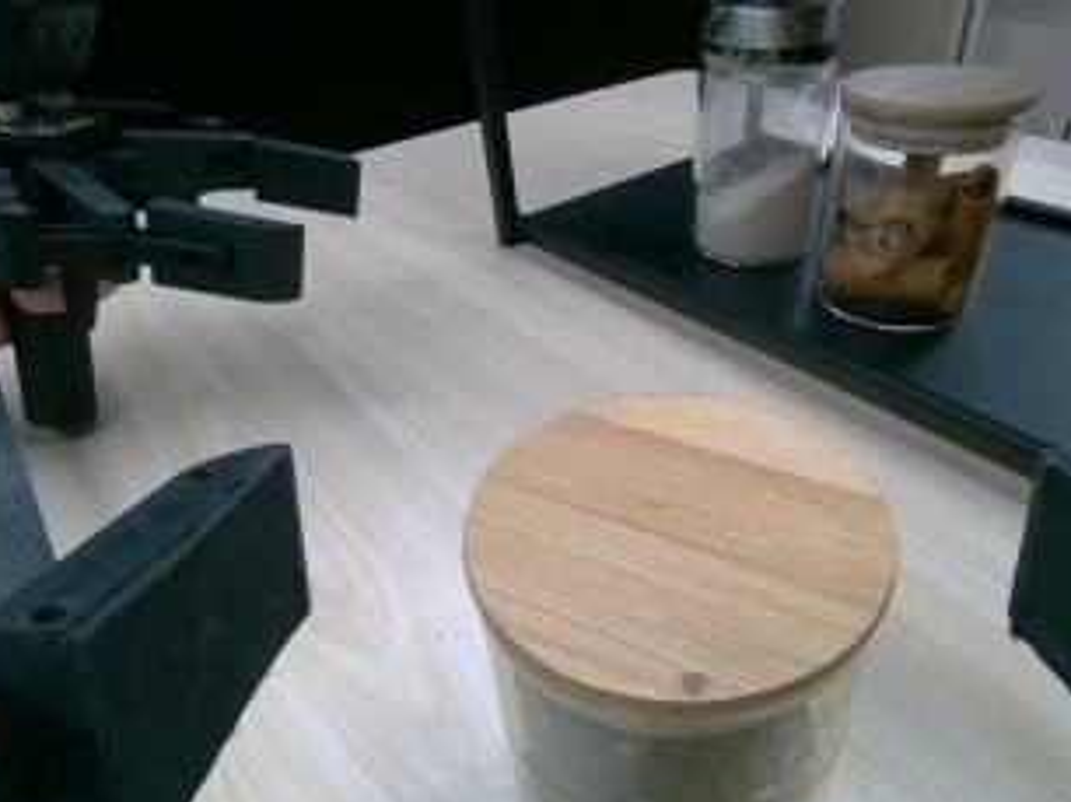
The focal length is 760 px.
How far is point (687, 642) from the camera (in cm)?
11.9
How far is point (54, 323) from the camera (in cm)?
30.4
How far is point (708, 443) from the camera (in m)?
0.16
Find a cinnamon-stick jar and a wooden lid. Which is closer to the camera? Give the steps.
Cinnamon-stick jar: at (932, 113), depth ≈ 28.8 cm
Wooden lid: at (680, 551), depth ≈ 13.4 cm
Compare the depths: 13.4 < 28.8
Answer: wooden lid
